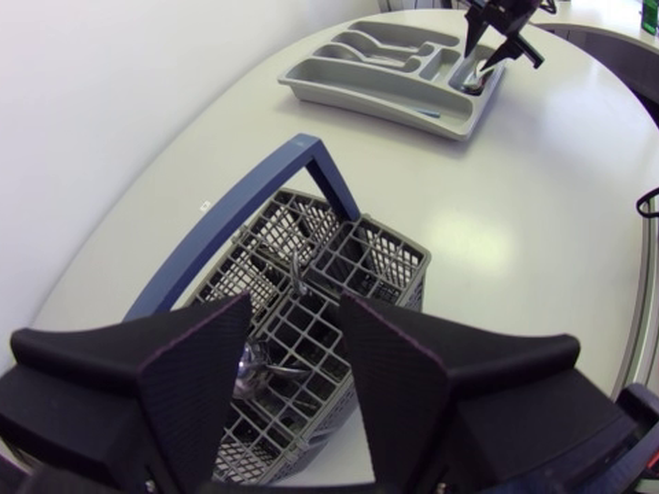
- Please tell me the depth of the spot at pixel (320, 85) as seen from the camera. In m, please. Number only.
= 0.461
- The spot at pixel (212, 74) or the spot at pixel (445, 106), which one's closer?
= spot at pixel (445, 106)
- camera to the spot at pixel (434, 194) distance pls
In m, please. Number only.
= 0.370
